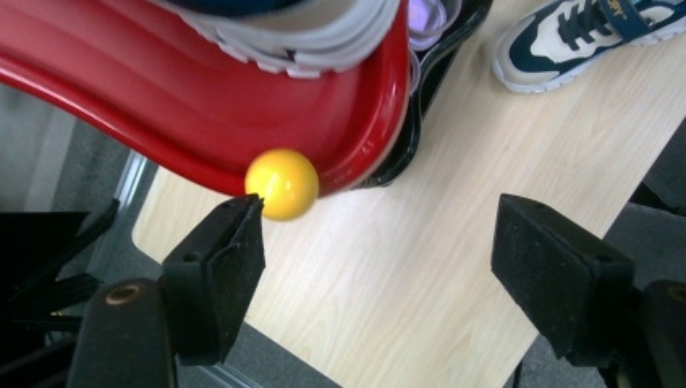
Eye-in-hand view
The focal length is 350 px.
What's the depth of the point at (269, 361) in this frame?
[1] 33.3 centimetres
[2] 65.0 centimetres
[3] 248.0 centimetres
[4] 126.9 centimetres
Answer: [4]
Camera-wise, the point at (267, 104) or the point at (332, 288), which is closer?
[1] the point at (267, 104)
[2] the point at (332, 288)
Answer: [1]
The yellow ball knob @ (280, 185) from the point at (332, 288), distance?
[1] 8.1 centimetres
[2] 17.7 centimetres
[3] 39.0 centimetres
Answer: [3]
